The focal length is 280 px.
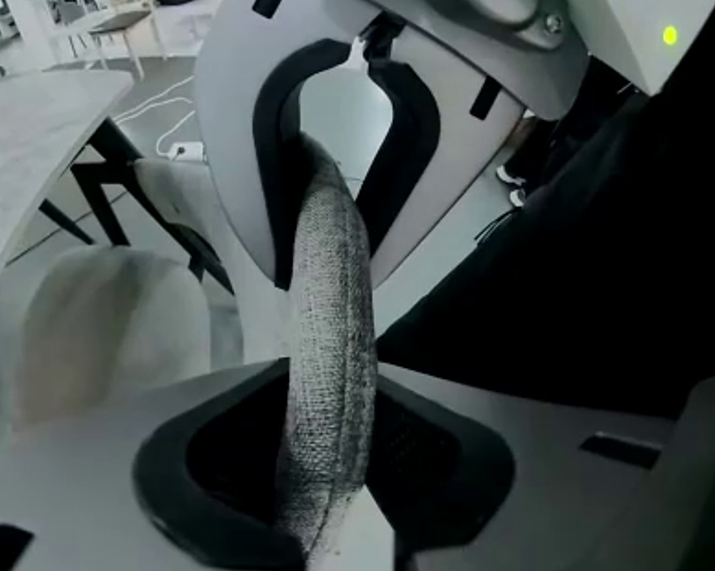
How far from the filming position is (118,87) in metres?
0.193

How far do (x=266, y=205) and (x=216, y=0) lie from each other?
2515mm

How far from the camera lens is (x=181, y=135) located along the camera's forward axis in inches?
44.30

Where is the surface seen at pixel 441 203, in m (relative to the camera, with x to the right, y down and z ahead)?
(0.038, -0.035, 0.120)

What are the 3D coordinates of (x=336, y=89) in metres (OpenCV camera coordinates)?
(-0.104, -1.230, 1.478)

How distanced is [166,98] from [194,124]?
0.424 m

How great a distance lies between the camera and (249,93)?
0.089m

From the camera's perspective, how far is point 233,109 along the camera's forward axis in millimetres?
90

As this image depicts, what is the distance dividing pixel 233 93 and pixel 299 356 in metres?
0.106

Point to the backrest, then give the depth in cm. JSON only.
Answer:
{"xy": [328, 341], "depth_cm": 9.7}

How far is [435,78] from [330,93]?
1750mm

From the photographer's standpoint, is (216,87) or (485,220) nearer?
(216,87)

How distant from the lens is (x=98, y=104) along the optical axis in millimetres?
180

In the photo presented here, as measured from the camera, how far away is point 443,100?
0.325 feet

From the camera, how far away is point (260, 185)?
10.9 cm

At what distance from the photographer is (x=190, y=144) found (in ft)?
3.498
